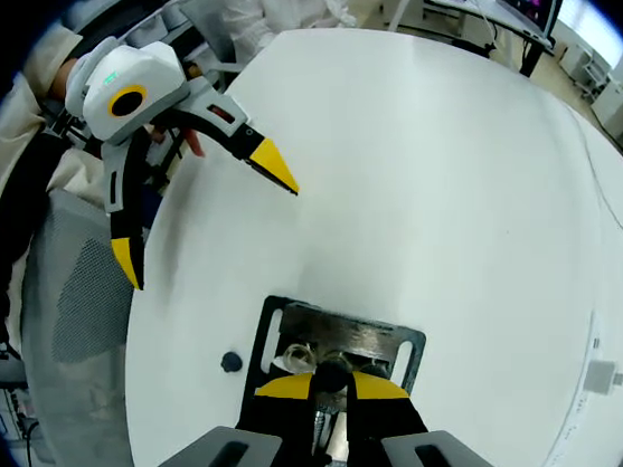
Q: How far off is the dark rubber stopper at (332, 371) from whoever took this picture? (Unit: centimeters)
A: 11.0 centimeters
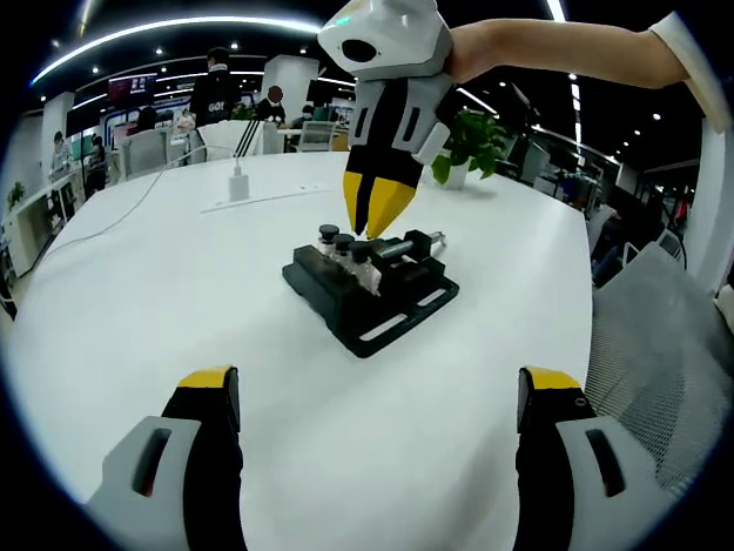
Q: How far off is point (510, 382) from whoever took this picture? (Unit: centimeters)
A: 17.6 centimeters
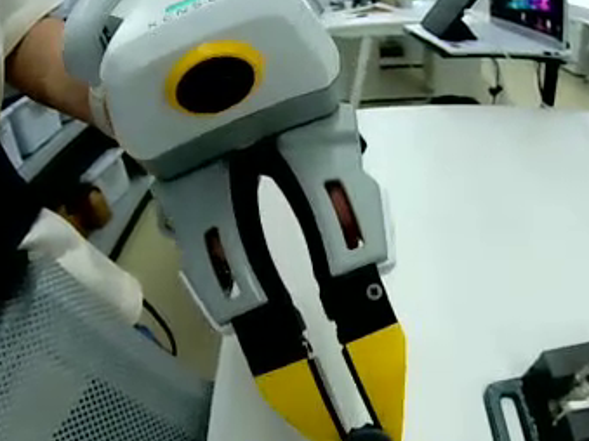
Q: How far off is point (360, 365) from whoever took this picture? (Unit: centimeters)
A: 11.6 centimeters
